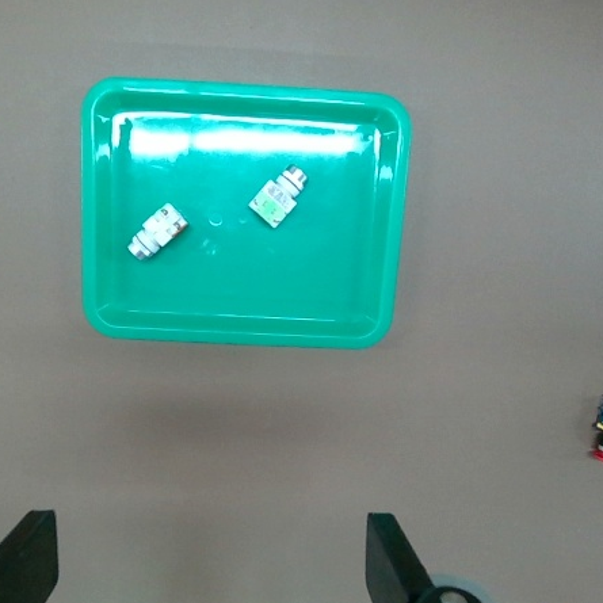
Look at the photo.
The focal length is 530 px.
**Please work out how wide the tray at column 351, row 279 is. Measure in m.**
~0.332 meters.

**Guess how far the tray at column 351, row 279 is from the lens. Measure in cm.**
~58.8 centimeters.

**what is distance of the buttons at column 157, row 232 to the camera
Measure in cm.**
~54.3 centimeters.

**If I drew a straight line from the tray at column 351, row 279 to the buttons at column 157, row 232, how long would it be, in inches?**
~8.6 inches.

